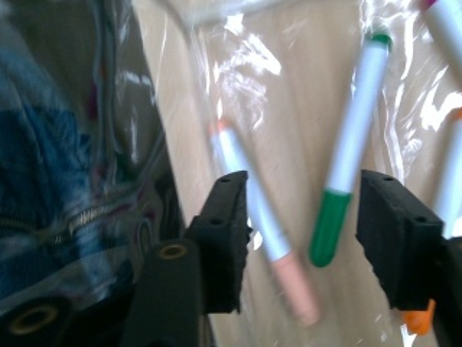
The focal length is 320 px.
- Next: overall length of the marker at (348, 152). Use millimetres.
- ~141 millimetres
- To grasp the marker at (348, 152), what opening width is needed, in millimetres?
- ~16 millimetres
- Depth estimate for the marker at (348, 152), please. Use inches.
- ~6.9 inches
